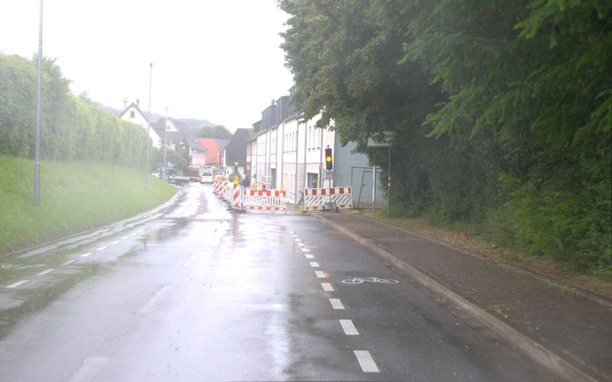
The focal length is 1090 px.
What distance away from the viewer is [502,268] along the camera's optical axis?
16.8 metres

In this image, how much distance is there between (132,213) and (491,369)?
3245cm

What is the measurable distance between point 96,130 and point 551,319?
162 ft

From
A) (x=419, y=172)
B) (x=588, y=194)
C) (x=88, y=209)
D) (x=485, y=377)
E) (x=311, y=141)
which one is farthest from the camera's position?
(x=311, y=141)

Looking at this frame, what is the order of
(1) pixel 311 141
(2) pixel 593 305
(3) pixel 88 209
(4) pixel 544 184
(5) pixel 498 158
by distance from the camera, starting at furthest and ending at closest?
(1) pixel 311 141, (3) pixel 88 209, (5) pixel 498 158, (4) pixel 544 184, (2) pixel 593 305

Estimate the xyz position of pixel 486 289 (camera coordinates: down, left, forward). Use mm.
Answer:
(1282, -2286, 13699)

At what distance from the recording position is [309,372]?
27.4 feet

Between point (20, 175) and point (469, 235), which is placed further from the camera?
point (20, 175)

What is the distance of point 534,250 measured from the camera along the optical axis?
1834 cm

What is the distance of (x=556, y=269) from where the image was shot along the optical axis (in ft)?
53.6

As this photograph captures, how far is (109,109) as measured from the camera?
6637cm

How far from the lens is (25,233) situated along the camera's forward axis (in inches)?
865

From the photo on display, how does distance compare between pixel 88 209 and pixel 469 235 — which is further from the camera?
pixel 88 209

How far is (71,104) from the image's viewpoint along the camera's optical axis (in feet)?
161

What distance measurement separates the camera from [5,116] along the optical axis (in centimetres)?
3695

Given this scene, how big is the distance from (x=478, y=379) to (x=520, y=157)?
11.8 m

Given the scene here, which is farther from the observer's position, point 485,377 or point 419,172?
point 419,172

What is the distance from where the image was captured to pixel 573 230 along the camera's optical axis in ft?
50.3

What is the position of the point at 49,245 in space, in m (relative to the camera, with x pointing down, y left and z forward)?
(1.23, 5.42, 23.25)

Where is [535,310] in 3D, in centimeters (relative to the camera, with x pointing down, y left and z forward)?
(129, -241, 1140)

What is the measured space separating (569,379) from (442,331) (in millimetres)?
2683

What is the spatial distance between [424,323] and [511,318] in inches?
36.3

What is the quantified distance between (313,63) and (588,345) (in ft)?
95.8
